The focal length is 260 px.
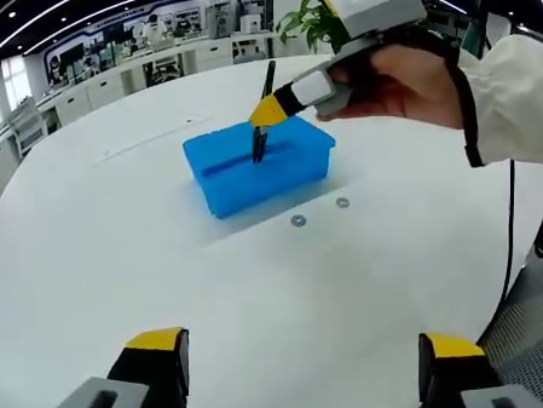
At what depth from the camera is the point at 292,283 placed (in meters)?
0.219

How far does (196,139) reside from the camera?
1.073 ft

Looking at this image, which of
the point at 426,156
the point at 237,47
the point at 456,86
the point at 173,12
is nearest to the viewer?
the point at 456,86

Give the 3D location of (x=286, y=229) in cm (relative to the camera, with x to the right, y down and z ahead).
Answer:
(1.5, 2.7, 26.8)

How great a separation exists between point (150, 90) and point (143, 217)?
29.28 inches

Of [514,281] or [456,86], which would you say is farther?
[514,281]

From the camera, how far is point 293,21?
552mm

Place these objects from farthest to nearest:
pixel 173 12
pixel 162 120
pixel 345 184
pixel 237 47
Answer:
pixel 173 12
pixel 237 47
pixel 162 120
pixel 345 184

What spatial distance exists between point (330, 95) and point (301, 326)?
181mm

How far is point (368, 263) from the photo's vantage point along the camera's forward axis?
225 millimetres

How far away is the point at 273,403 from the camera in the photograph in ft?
0.468

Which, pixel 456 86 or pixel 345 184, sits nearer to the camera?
pixel 456 86

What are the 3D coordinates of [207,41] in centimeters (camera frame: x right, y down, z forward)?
(-68.2, -157.6, 209.1)

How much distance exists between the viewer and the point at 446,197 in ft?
0.921

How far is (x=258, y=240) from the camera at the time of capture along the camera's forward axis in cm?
26.1

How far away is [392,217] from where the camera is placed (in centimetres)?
26.6

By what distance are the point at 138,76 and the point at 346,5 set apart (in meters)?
4.569

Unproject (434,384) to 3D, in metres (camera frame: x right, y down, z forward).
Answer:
(0.052, 0.061, 0.056)

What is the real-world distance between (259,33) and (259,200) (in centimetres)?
296.0

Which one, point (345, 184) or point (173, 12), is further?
point (173, 12)

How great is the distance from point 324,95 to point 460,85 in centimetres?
10.2

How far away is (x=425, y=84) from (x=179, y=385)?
0.711 ft

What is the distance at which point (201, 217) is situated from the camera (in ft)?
0.963
